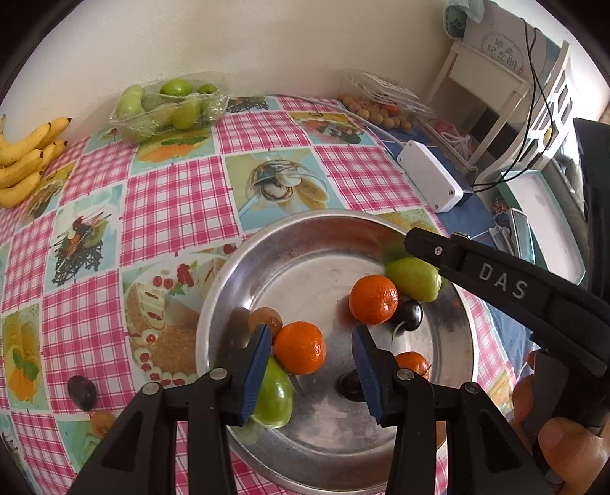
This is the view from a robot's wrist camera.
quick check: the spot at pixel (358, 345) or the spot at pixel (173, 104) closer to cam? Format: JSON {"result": "spot at pixel (358, 345)"}
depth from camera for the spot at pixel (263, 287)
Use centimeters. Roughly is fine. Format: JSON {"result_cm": 18}
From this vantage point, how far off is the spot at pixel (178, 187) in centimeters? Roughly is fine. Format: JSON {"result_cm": 21}
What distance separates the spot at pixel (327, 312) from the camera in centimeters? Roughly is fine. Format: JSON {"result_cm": 19}
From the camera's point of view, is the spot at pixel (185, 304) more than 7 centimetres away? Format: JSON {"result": true}
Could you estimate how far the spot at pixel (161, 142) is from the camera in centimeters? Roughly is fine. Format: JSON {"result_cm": 24}
